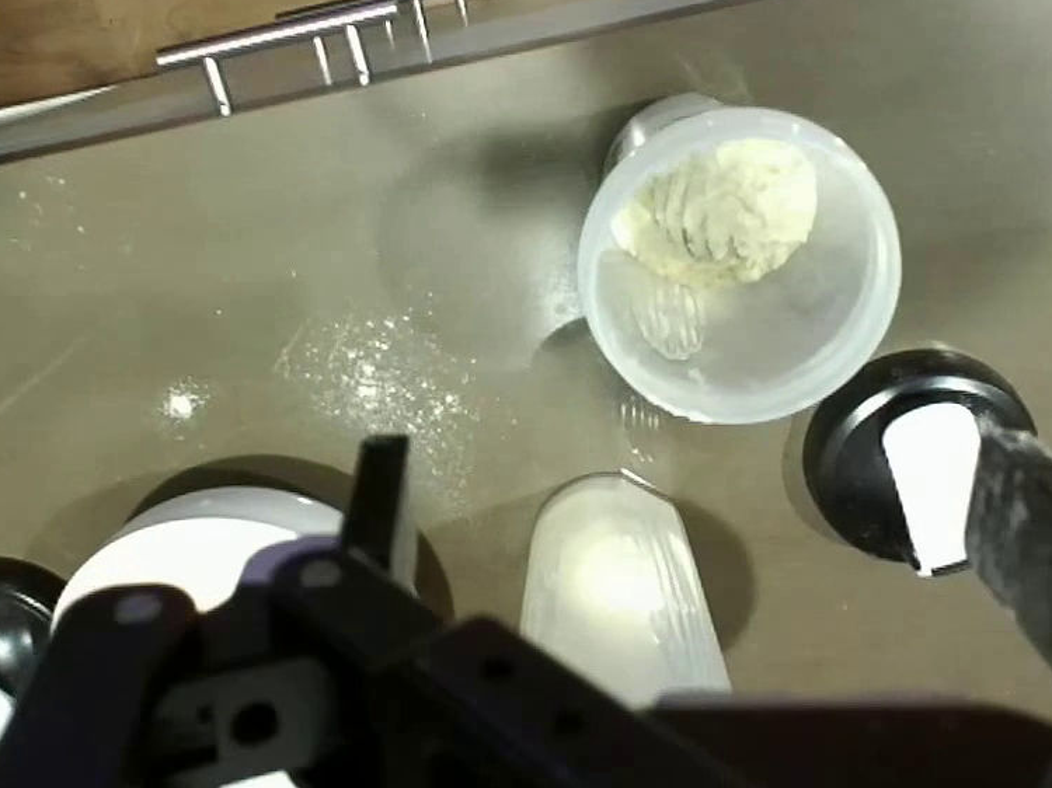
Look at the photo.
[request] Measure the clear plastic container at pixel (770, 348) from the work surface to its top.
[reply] Approximately 13.0 cm.
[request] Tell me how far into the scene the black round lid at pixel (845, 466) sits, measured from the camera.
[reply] Approximately 43.7 cm.
